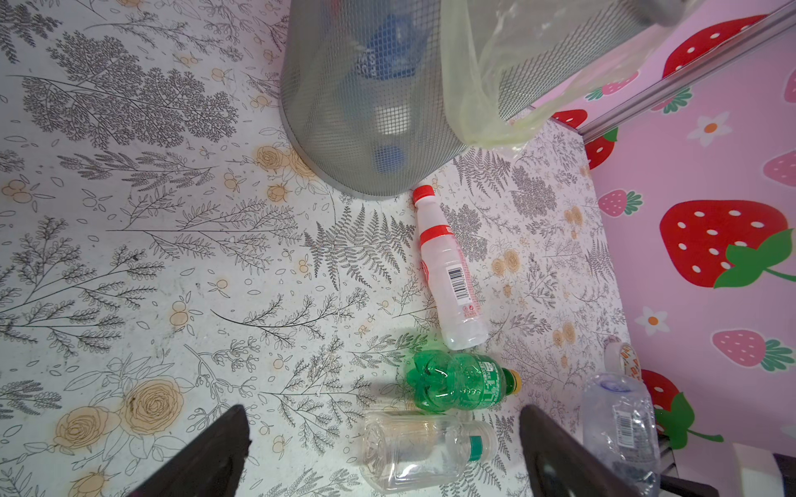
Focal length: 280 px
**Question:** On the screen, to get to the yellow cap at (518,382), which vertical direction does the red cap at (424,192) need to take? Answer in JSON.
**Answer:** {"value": "down"}

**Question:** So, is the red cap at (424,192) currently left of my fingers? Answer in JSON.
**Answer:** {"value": false}

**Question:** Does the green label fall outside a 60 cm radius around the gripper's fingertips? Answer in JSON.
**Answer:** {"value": false}

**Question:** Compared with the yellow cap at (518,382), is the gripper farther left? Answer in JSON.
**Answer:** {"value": true}

